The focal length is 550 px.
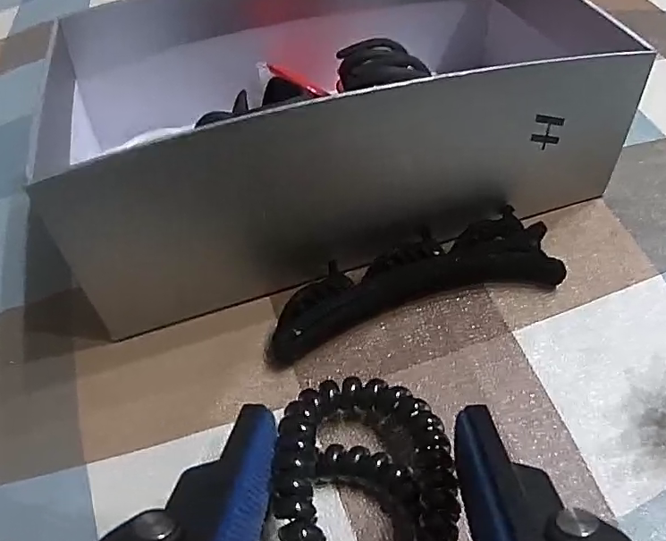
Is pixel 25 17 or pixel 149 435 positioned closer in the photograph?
pixel 149 435

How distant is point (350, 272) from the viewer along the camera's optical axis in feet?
0.561

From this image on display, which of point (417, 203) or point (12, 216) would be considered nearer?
point (417, 203)

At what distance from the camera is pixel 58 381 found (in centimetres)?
15.0

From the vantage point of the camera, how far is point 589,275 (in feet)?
0.554

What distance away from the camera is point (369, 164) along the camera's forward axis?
0.464 feet

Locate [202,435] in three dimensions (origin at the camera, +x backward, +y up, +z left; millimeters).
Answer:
(-140, -44, 35)

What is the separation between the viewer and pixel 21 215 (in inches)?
7.71

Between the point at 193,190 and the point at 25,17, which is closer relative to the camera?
the point at 193,190

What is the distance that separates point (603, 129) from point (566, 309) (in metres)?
0.062

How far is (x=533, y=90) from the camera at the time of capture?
13.9cm

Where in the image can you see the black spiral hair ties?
(364,516)

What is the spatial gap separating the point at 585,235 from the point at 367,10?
0.403 ft

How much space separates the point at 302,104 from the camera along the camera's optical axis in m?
0.120

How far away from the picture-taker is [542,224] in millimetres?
167

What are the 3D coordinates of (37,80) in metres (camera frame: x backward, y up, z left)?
(-0.264, 0.107, 0.167)

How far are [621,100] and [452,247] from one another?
75mm

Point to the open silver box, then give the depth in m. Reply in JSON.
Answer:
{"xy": [346, 176], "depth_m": 0.142}

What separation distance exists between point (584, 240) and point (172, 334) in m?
0.140
